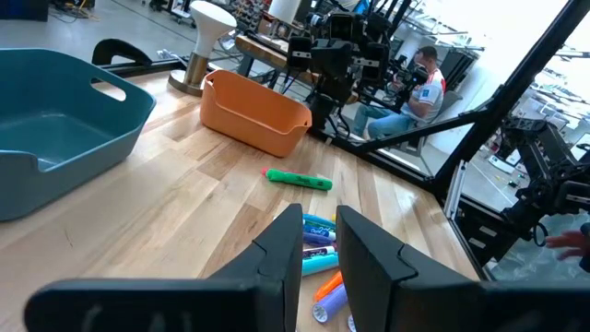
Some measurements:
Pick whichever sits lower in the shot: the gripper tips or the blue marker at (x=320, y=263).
In the shot, the blue marker at (x=320, y=263) appears lower than the gripper tips.
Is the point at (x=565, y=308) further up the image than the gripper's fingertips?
No.
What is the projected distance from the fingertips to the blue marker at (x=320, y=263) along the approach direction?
The along-axis distance from the fingertips to the blue marker at (x=320, y=263) works out to 191 millimetres.
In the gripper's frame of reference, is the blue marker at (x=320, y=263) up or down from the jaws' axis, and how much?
The TCP, moving up or down in the gripper frame to center on the blue marker at (x=320, y=263), needs to go 165 millimetres down.
